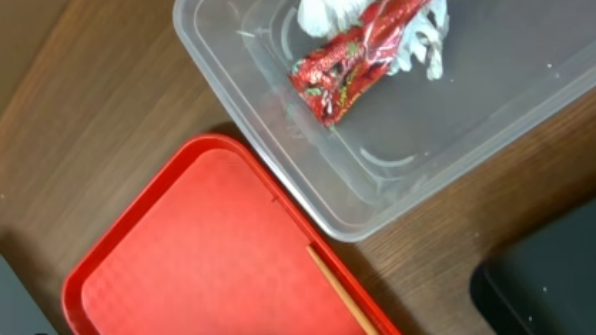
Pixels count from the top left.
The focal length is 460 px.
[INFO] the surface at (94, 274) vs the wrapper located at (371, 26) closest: the wrapper located at (371, 26)
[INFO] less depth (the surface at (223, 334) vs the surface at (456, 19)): the surface at (456, 19)
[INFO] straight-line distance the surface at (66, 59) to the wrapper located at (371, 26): 322 mm
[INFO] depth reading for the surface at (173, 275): 441 mm
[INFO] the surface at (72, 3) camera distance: 444 mm
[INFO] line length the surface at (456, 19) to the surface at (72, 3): 353 mm
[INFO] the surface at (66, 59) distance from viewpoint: 457 mm
